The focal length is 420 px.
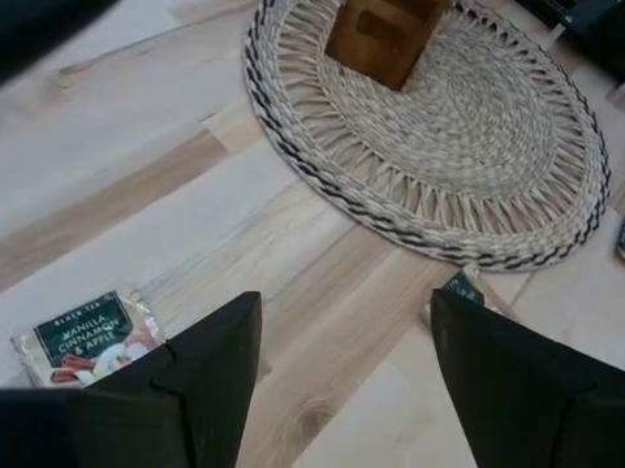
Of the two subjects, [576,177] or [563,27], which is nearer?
[576,177]

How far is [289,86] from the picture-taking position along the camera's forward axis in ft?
1.163

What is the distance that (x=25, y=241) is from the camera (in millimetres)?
242

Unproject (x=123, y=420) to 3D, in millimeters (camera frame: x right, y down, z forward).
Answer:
(-20, 20, 44)

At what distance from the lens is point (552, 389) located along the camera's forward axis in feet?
0.201

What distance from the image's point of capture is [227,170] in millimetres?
302

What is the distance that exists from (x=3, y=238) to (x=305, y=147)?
0.673ft

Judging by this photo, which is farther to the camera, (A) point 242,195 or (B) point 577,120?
(B) point 577,120

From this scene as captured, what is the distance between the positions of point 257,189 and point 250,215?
0.022 meters

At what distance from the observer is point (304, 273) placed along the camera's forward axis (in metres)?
0.281

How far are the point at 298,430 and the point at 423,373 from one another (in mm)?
89

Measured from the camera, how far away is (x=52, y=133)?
0.280 metres

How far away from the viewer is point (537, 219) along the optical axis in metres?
0.358

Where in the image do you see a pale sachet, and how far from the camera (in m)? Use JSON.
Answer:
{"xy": [87, 341], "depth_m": 0.223}

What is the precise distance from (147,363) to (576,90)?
21.71 inches

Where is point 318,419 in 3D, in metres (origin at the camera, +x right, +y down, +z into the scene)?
(0.003, 0.106, 0.239)

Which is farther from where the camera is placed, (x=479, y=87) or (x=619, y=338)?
(x=479, y=87)

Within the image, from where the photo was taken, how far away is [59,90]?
0.975 ft
